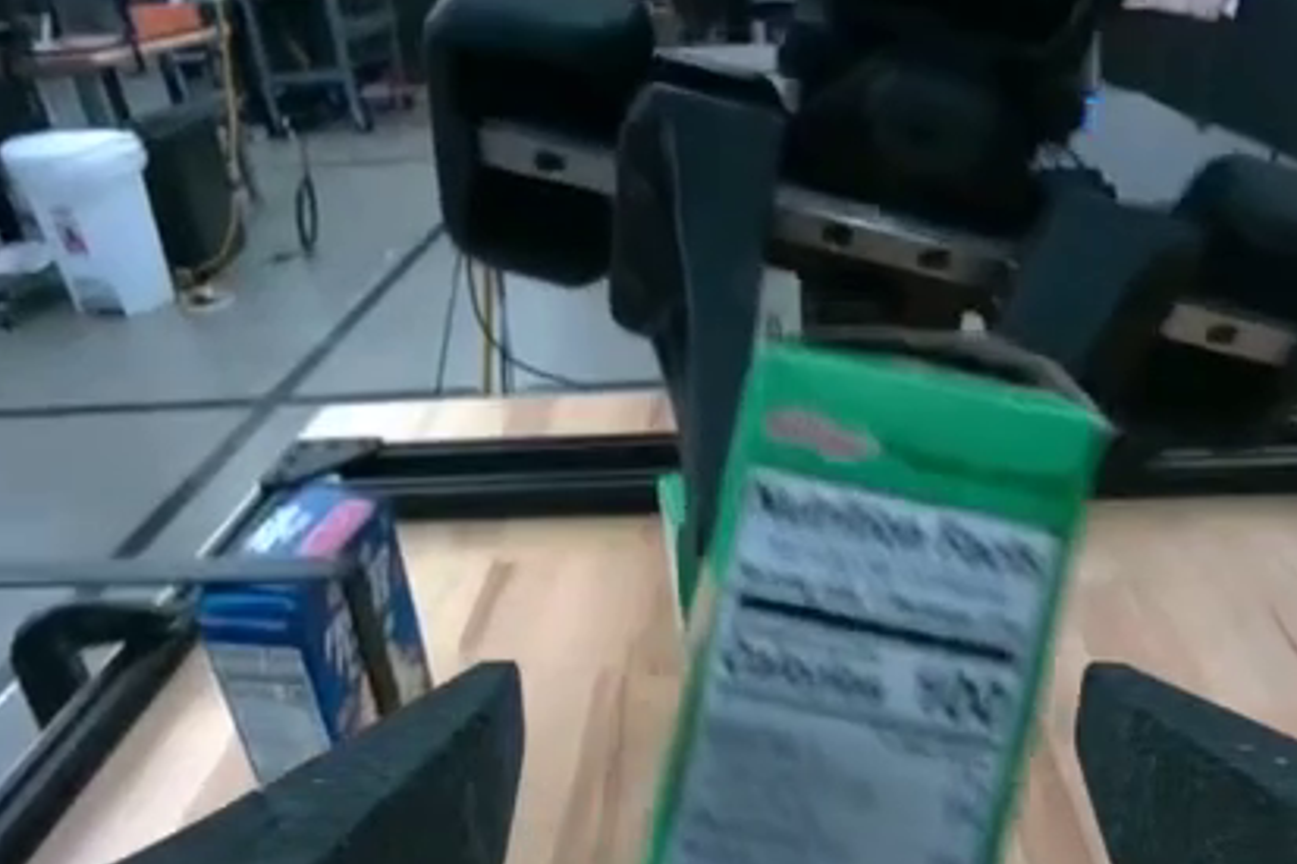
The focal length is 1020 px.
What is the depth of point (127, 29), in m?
4.295
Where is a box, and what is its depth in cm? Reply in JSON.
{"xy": [880, 579], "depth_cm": 11.6}
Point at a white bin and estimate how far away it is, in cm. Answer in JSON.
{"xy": [70, 168], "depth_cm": 348.7}
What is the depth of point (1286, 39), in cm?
405.8
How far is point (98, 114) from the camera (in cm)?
428.3
